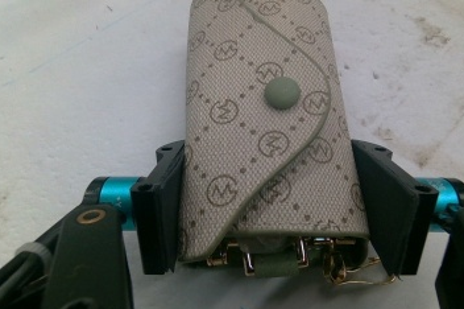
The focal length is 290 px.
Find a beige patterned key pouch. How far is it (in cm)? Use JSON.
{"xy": [270, 188], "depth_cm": 6.9}
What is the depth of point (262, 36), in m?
0.09
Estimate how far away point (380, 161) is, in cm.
7.7
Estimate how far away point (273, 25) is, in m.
0.09
